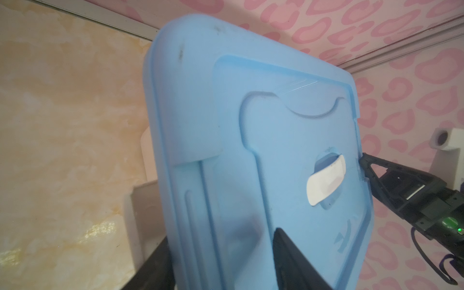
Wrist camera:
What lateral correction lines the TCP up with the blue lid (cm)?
right by 1.9
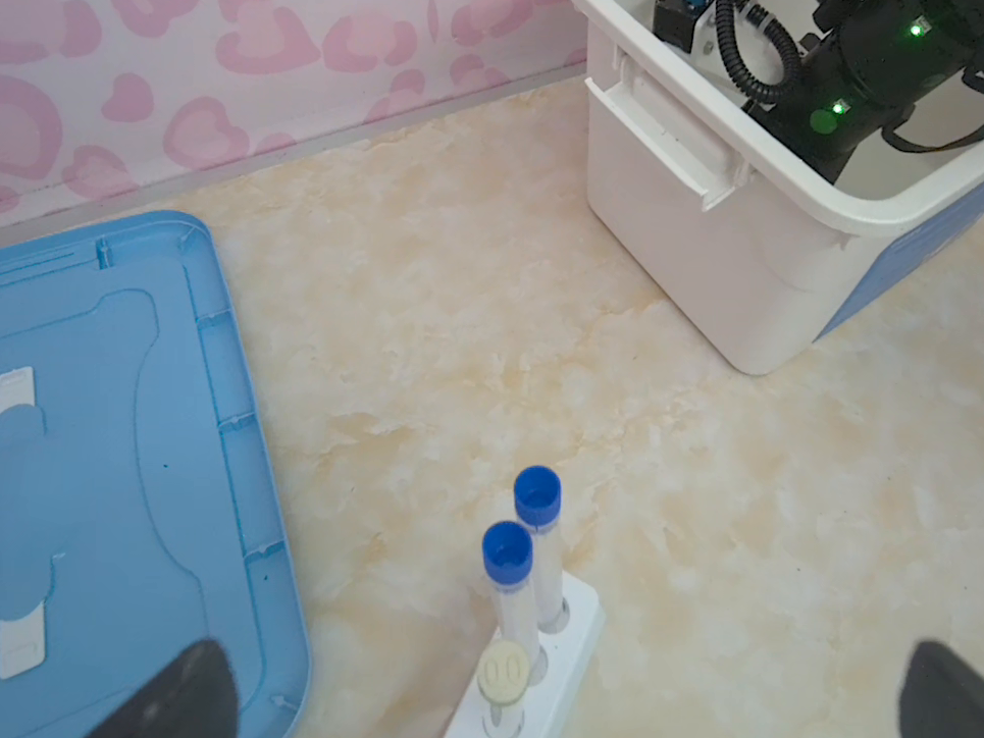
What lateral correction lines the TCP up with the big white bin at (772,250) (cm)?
right by 11.4
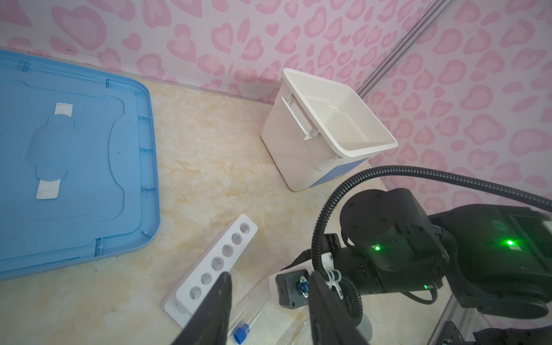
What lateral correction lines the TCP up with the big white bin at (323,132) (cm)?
right by 10.4
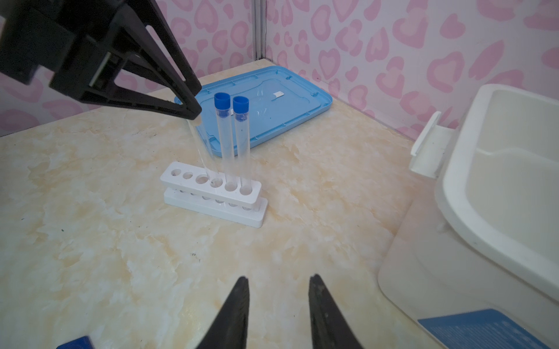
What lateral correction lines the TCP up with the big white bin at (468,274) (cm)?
right by 13.1
